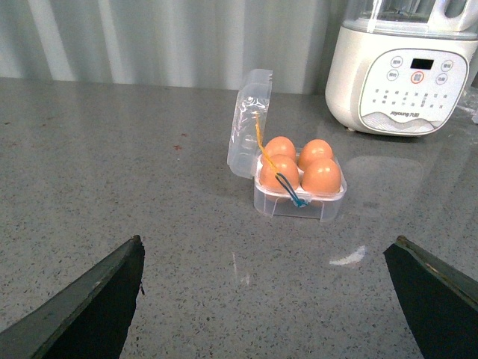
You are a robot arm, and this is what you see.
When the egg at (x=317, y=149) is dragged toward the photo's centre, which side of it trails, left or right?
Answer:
right
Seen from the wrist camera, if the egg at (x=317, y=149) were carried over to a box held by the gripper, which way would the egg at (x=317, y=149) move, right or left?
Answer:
left
